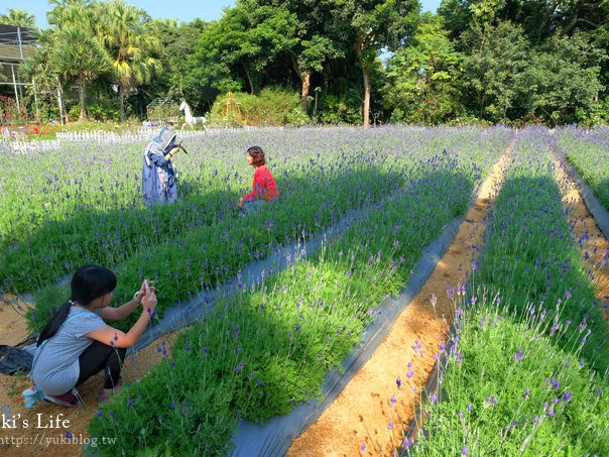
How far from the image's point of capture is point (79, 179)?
22.6 feet

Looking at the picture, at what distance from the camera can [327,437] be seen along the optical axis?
7.77 feet

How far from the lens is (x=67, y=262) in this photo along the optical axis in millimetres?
4038

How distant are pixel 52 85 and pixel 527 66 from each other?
28492 millimetres

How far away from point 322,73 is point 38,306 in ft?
91.7

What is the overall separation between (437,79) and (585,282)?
75.2 feet

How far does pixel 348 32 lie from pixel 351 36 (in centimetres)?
88

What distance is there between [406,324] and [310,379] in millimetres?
1443

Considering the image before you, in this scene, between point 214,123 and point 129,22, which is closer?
point 214,123

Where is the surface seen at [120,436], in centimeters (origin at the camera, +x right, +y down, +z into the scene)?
(-84, 95, 183)

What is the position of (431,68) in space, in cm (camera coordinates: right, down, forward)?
(749, -947, 2336)

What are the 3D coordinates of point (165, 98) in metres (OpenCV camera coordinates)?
(-12.12, -11.38, 34.94)

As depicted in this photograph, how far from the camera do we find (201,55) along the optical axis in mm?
28730

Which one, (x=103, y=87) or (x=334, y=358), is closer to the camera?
(x=334, y=358)

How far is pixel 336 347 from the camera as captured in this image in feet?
8.96

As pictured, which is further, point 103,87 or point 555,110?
point 103,87

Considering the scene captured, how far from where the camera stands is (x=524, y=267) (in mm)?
3602

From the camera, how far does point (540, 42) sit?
73.6 ft

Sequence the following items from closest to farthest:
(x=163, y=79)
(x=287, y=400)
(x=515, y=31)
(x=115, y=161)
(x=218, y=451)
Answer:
(x=218, y=451), (x=287, y=400), (x=115, y=161), (x=515, y=31), (x=163, y=79)

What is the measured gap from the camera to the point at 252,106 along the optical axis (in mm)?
24632

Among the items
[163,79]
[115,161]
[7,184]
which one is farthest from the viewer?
[163,79]

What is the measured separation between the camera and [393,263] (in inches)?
152

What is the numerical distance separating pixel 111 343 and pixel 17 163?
805 centimetres
